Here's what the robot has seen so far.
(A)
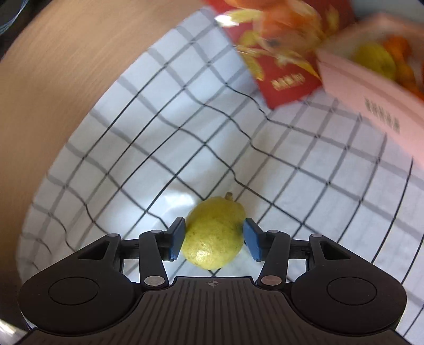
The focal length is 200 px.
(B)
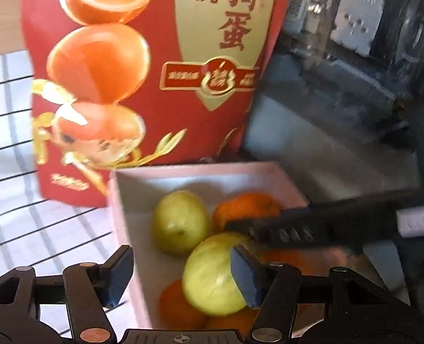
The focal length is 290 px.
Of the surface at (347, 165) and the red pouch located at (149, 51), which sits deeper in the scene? The surface at (347, 165).
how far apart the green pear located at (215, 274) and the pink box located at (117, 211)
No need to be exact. 104mm
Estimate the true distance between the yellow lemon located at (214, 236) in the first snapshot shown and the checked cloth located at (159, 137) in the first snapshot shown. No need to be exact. I get 133mm.
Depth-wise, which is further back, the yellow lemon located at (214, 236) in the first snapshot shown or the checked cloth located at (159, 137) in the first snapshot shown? The farther one is the checked cloth.
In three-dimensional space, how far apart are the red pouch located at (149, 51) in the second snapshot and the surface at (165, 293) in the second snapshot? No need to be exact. It's about 201mm.
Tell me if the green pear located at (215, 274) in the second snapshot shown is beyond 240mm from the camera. No
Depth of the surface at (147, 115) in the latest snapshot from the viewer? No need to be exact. Roughly 259mm from the viewpoint.
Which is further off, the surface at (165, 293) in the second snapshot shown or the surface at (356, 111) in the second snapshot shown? The surface at (356, 111) in the second snapshot shown, it's more distant.
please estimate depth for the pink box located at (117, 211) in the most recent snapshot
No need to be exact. I'd say 238mm.
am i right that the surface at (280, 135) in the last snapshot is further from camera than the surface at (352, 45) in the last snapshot Yes
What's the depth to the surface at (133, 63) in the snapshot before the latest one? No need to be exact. That's 181mm.
